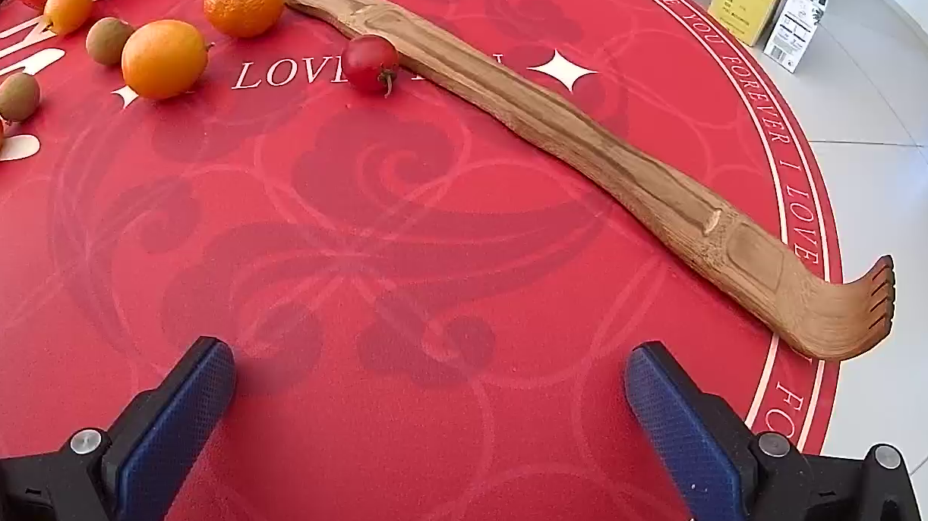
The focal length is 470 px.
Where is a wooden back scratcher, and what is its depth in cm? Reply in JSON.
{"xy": [537, 114], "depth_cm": 15.3}
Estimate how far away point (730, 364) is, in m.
0.108
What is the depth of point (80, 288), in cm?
12.1
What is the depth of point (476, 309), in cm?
12.1
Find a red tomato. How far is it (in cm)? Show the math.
Pixel: (371, 63)
Endpoints: (345, 65), (398, 65)
Apparent size = 398 - 345 = 53 px
True size ≈ 1.9 cm
Distance from the camera = focal length * true size / apparent size = 470 * 1.9 / 53 = 16.8 cm
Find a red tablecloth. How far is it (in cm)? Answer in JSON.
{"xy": [347, 296], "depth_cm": 12.3}
